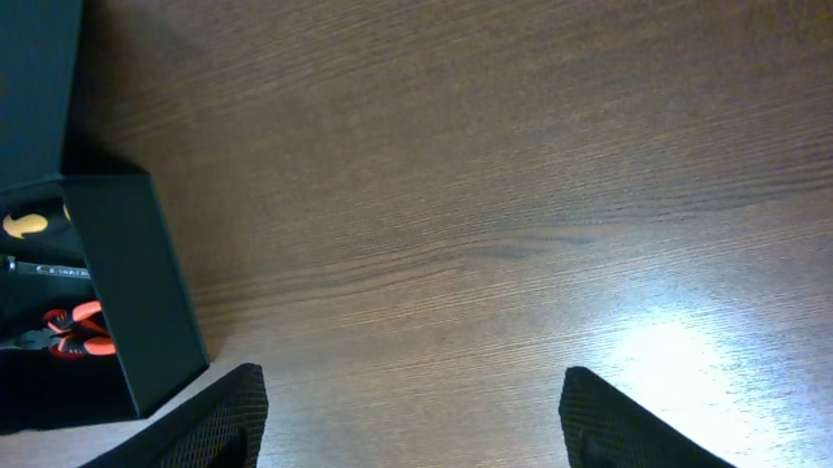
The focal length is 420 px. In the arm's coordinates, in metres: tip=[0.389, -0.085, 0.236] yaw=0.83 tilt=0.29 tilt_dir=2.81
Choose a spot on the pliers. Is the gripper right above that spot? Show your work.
Pliers: at (73, 337)
Where the gripper would land: (451, 226)
Gap right in the picture ~ -0.332 m
Gap up in the picture ~ -0.103 m
Picture right, in the arm's axes = (cos(yaw), sin(yaw)) = (cos(0.83), sin(0.83)) = (0.675, 0.738)
Picture up, in the arm's axes = (-sin(yaw), cos(yaw)) = (-0.738, 0.675)
Move = gap right * picture right + gap up * picture up = -0.332 * (0.675, 0.738) + (-0.103) * (-0.738, 0.675) = (-0.148, -0.315) m
Target = tip + move = (0.389, -0.085) + (-0.148, -0.315) = (0.241, -0.400) m
Distance to move = sqrt((-0.148)**2 + (-0.315)**2) = 0.348 m
Lined up (within 0.02 m)? 0.348 >= 0.02, so no
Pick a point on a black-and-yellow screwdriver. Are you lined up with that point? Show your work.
Black-and-yellow screwdriver: at (35, 220)
Where the gripper would land: (451, 226)
Gap right in the picture ~ -0.344 m
Gap up in the picture ~ 0.003 m
Picture right, in the arm's axes = (cos(yaw), sin(yaw)) = (cos(0.83), sin(0.83)) = (0.675, 0.738)
Picture up, in the arm's axes = (-sin(yaw), cos(yaw)) = (-0.738, 0.675)
Move = gap right * picture right + gap up * picture up = -0.344 * (0.675, 0.738) + 0.003 * (-0.738, 0.675) = (-0.234, -0.252) m
Target = tip + move = (0.389, -0.085) + (-0.234, -0.252) = (0.155, -0.337) m
Distance to move = sqrt((-0.234)**2 + (-0.252)**2) = 0.344 m
Lined up (within 0.02 m)? 0.344 >= 0.02, so no
